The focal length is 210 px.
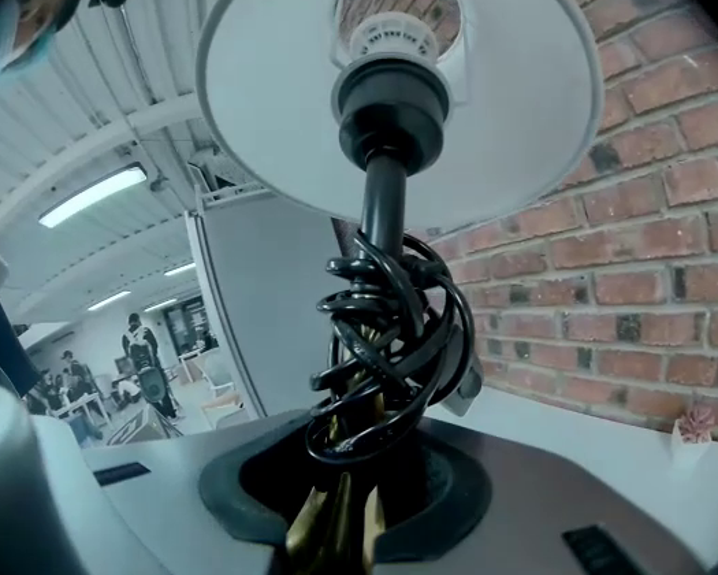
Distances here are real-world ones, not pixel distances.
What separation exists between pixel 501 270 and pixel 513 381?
243 millimetres

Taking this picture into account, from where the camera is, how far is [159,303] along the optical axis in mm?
3320

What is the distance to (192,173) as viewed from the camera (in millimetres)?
1651

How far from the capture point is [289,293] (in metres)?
0.750

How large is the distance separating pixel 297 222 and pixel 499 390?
85.3 cm

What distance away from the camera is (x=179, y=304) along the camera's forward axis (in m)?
3.703

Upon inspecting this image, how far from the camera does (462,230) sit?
0.413m

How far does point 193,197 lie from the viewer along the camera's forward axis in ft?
7.129

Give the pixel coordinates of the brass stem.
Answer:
(333, 537)

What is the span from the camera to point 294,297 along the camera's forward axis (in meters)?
0.756

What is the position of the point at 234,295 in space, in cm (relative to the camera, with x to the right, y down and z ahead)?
(-44.4, 2.1, 66.6)

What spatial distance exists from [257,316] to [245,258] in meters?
0.222

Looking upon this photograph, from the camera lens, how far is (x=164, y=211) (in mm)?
2070

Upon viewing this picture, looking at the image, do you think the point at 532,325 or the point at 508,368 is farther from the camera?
the point at 508,368

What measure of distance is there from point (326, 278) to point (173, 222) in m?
3.205

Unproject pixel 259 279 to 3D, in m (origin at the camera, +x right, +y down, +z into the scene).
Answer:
(-0.364, -0.032, 0.708)

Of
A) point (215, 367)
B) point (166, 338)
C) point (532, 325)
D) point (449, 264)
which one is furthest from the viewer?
point (166, 338)

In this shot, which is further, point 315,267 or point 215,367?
point 215,367
